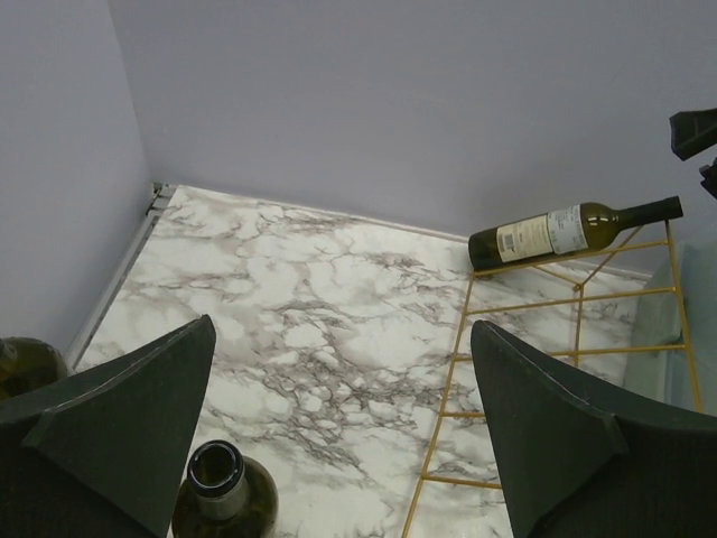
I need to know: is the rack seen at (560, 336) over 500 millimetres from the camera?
Yes.
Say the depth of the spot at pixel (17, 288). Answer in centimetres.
46.4 centimetres.
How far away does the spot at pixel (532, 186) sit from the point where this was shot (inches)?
28.3 inches.
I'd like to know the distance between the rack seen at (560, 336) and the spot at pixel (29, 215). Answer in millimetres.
733 millimetres.
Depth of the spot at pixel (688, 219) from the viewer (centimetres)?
73.7 centimetres.
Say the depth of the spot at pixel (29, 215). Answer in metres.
0.465 metres.
